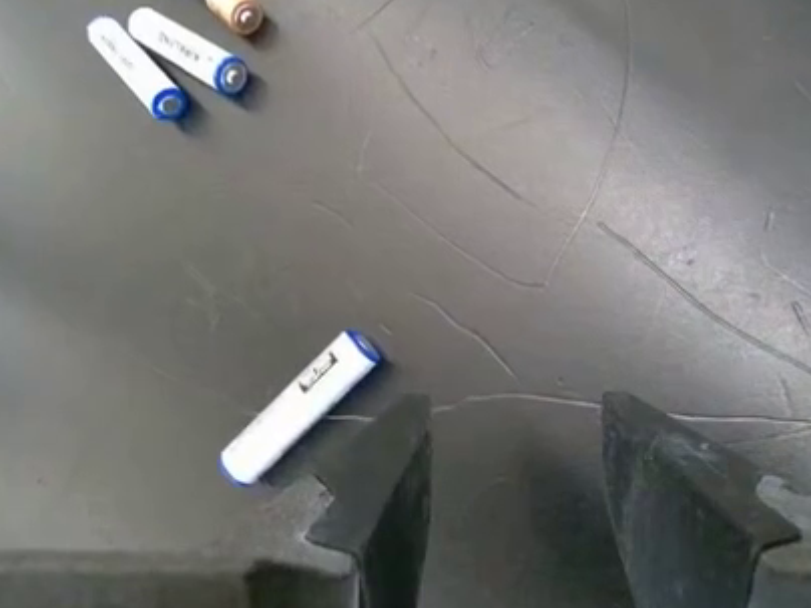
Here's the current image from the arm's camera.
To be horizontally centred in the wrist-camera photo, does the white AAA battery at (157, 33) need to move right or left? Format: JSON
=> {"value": "right"}
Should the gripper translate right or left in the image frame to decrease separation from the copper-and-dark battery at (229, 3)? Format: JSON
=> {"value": "left"}
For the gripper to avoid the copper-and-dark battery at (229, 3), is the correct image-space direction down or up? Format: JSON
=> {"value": "down"}
